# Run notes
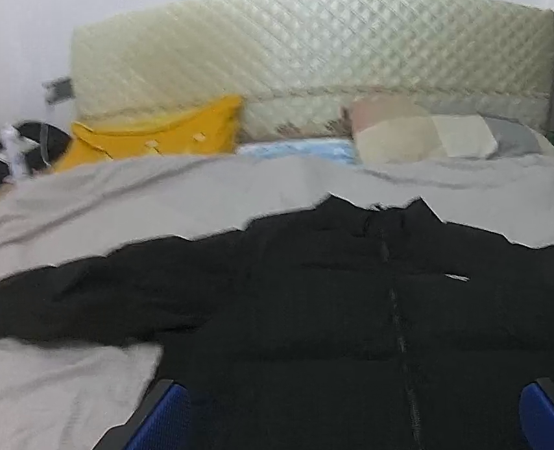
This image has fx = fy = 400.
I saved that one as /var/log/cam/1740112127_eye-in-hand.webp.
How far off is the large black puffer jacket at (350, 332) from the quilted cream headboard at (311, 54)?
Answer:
1030 mm
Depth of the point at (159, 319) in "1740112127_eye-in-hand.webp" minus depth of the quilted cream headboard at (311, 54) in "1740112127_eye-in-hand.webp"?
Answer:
-716 mm
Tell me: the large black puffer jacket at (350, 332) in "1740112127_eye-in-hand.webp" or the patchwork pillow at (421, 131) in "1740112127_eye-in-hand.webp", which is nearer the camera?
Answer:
the large black puffer jacket
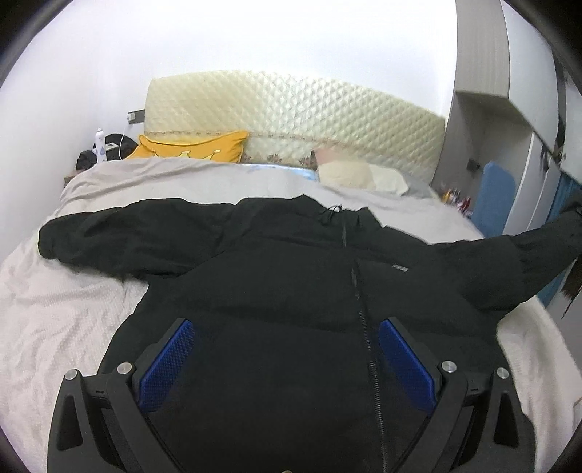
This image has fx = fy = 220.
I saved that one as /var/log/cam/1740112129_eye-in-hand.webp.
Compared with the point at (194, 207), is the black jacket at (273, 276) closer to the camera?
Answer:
yep
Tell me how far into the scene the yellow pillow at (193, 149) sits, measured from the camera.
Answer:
884 mm
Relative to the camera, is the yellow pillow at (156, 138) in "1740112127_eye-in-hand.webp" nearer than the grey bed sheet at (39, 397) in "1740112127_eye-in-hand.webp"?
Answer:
nope
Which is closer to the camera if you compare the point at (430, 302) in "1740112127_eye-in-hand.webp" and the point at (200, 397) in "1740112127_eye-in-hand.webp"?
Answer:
the point at (200, 397) in "1740112127_eye-in-hand.webp"
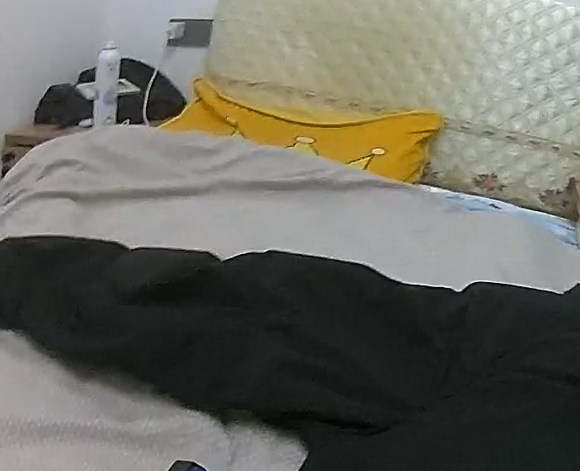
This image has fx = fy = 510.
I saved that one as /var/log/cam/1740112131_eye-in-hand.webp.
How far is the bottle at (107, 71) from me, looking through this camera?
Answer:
1100 mm
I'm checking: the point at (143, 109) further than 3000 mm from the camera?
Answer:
nope
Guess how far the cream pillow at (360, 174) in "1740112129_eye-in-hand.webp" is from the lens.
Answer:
871 mm
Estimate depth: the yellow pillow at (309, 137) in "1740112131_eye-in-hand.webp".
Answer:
1092 mm
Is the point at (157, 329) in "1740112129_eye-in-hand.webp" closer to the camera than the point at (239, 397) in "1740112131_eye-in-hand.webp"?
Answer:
yep
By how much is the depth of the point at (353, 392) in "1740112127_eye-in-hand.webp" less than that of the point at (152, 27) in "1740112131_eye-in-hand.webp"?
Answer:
1082 mm
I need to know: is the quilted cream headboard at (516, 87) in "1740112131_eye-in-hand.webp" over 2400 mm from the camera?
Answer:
nope
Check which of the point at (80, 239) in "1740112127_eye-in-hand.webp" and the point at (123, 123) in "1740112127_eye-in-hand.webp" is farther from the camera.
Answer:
the point at (123, 123) in "1740112127_eye-in-hand.webp"
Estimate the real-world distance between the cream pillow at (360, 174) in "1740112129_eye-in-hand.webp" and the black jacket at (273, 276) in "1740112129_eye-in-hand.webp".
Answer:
752 mm
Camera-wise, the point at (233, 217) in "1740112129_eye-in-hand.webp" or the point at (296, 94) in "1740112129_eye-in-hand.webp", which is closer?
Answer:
the point at (233, 217) in "1740112129_eye-in-hand.webp"
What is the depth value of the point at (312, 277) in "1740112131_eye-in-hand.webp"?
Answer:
426 mm
